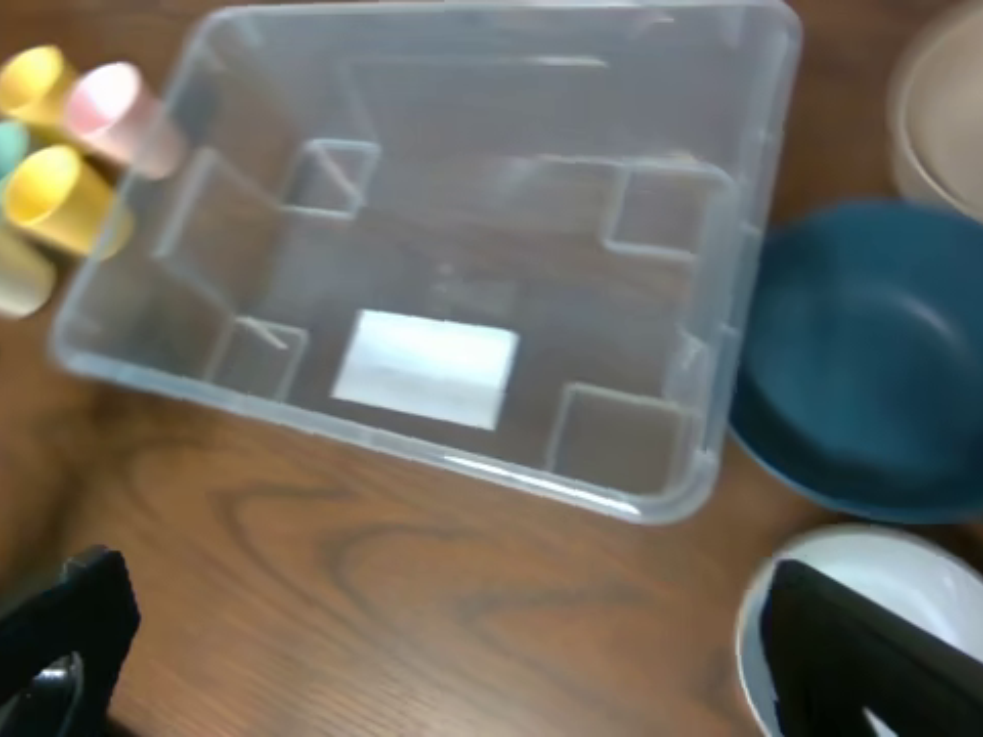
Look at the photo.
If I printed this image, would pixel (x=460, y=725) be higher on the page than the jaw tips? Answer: No.
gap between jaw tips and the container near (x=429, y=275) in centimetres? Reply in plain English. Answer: Straight-line range from the fingertips to the container near (x=429, y=275): 40.8 centimeters.
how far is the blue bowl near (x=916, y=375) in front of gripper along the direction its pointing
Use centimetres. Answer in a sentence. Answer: In the pointing direction, the distance still to close between the jaws and the blue bowl near (x=916, y=375) is 26.4 centimeters.
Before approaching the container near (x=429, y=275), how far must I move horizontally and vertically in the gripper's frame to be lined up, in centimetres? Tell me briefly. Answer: Go 1.0 centimeters to the left and 7.1 centimeters down.
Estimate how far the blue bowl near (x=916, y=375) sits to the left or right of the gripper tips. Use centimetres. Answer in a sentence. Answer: The lateral move that lines the hand up with the blue bowl near (x=916, y=375) is 26.7 centimeters to the right.
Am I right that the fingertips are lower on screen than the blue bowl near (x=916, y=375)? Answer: Yes.
